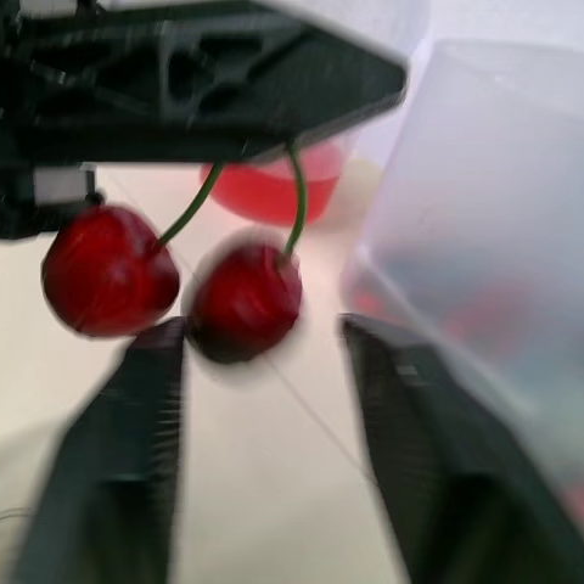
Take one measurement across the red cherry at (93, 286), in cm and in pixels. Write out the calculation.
True span ~ 2.5 cm
Edges: (56, 314), (156, 240)
Span in pixels = sqrt((156 - 56)**2 + (314 - 240)**2) = 124 px
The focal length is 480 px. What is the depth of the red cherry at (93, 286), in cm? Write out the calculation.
Distance from the camera = focal length * true span / span in pixels = 480 * 2.5 / 124 = 9.7 cm
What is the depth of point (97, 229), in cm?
9.1
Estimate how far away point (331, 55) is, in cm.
7.1
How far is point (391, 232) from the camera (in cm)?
39.6
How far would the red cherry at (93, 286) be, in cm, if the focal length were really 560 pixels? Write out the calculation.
Distance from the camera = focal length * true span / span in pixels = 560 * 2.5 / 124 = 11.3 cm
